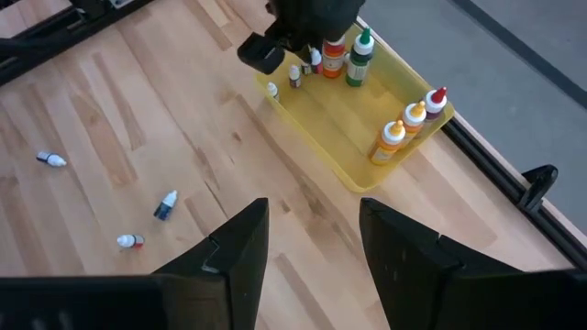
Should the gripper translate right or left in the image frame to decrease separation from the yellow tray located at (x=339, y=114)? Answer: right
Picture-wise, does getting the red cap located at (x=438, y=94) to the green cap located at (x=365, y=35) require moving it down or up? Answer: up
In the photo, is the white cap located at (x=294, y=69) right or left of the red cap located at (x=438, y=94)? Answer: left
Which vertical direction, in this photo, should the gripper move to close the distance between itself and the white cap located at (x=294, y=69)? Answer: up
which way should the gripper go, right or left, to line up with the green cap located at (x=365, y=35)? Answer: right
